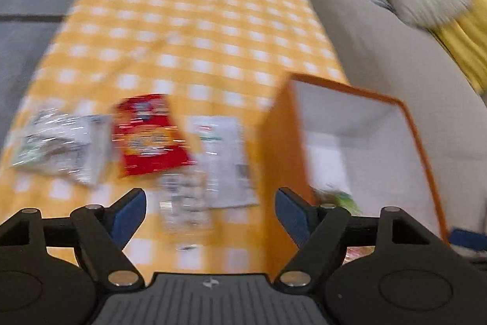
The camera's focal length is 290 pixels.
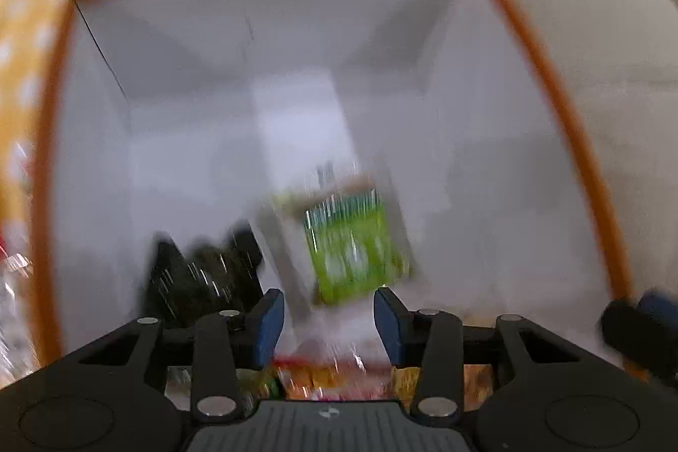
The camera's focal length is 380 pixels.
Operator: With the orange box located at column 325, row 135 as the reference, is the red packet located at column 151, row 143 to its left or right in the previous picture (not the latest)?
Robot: left
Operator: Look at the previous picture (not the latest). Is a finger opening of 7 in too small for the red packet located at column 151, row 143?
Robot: nope
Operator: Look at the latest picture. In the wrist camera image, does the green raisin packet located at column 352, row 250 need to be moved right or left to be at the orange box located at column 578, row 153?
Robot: right
